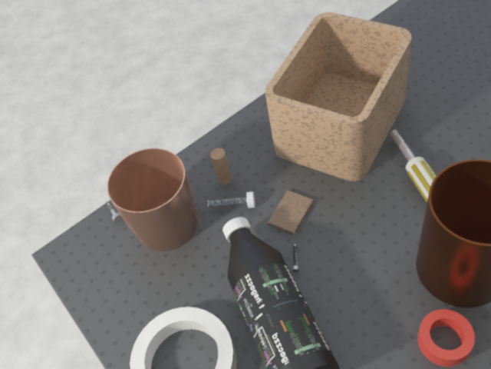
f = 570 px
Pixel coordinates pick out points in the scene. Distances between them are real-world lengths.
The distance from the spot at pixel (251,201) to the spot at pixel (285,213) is 4cm.
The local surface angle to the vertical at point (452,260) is 0 degrees.
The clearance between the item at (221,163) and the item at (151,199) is 4cm.
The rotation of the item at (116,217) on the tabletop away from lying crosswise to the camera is 54 degrees.
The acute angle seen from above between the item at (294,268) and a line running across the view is 88 degrees.
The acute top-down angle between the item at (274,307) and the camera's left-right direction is 68 degrees.
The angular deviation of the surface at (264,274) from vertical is 85 degrees.
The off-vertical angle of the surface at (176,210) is 2 degrees.
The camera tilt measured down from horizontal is 53 degrees.
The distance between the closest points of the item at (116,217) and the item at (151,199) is 2cm.
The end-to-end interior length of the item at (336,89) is 15cm.
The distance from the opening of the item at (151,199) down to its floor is 9cm.
